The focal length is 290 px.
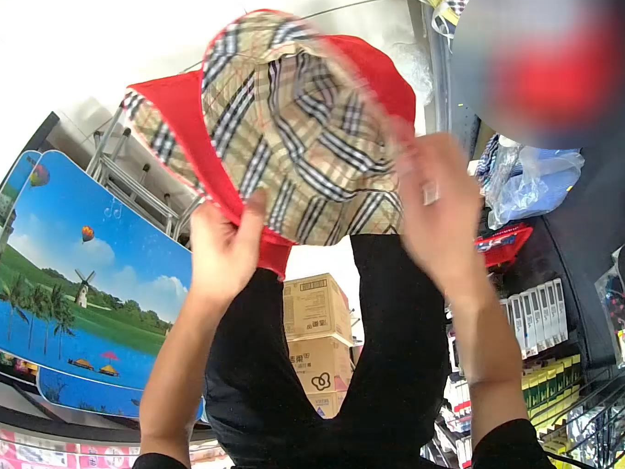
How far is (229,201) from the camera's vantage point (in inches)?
9.10

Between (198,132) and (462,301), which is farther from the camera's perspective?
(462,301)

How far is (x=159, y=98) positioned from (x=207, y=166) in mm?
67

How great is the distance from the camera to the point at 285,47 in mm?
198

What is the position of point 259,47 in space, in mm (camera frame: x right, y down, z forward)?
(-40, -149, 188)

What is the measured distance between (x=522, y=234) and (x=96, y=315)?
4.360 feet

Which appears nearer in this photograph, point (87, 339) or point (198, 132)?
point (198, 132)

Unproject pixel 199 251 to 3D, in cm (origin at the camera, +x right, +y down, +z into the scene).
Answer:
(-10.1, 1.6, 24.1)

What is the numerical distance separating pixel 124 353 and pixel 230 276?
1.470ft

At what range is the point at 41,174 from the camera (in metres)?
0.35

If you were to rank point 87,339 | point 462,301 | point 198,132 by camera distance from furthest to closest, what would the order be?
point 87,339 > point 462,301 > point 198,132

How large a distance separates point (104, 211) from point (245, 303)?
0.40 metres

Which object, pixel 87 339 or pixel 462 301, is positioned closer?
pixel 462 301

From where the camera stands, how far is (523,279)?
0.99m

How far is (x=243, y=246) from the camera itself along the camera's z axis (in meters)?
0.24

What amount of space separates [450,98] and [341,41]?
403 mm

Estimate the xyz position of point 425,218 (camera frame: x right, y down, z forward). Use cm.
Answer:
(8.9, -1.2, 21.0)

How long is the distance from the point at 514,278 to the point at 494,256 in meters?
0.18

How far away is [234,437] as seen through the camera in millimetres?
363

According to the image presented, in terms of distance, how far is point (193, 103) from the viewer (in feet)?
0.60

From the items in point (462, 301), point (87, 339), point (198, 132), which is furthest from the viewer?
point (87, 339)

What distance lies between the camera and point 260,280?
1.429 feet

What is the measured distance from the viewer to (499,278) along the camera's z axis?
1.07 metres
